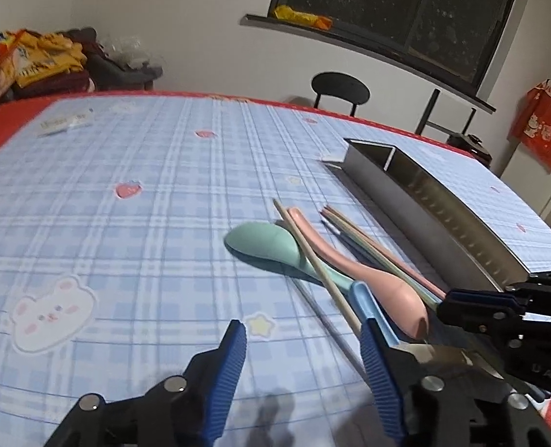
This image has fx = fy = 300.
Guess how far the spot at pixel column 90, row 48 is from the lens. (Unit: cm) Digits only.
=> 71.9
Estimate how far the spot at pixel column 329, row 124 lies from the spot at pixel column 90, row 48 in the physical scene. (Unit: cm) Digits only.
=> 83.6
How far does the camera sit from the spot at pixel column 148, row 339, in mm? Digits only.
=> 150
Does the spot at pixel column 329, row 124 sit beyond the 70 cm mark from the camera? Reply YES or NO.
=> NO.
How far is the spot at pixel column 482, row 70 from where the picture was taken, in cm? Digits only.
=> 141.5
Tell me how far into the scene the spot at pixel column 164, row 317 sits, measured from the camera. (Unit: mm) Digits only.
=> 165
